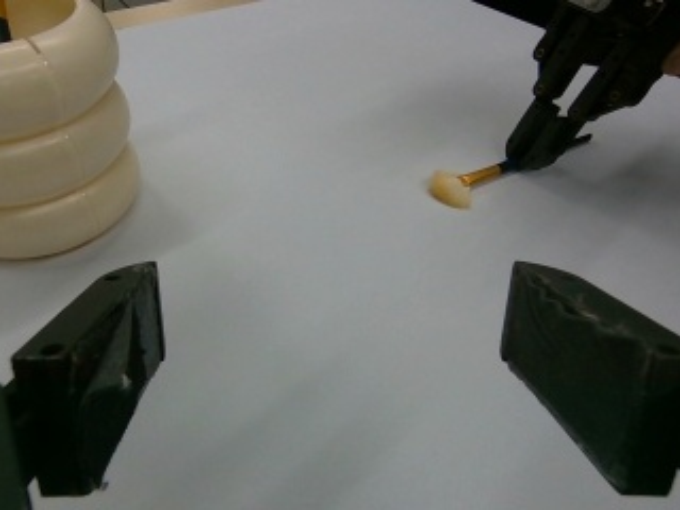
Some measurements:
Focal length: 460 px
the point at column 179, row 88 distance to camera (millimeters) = 339
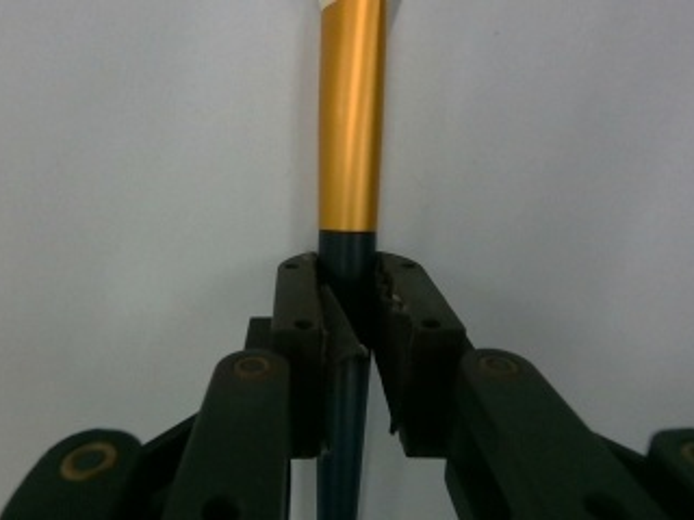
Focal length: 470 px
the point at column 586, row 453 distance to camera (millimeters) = 52
